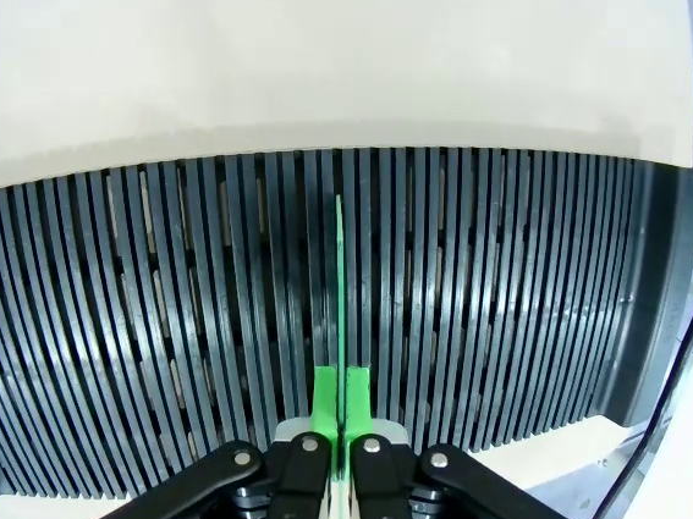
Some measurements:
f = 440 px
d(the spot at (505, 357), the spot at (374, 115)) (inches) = 6
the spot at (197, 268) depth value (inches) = 7
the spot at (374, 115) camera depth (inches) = 8
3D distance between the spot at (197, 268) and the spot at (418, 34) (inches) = 6
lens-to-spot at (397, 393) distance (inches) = 9
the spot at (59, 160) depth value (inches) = 7
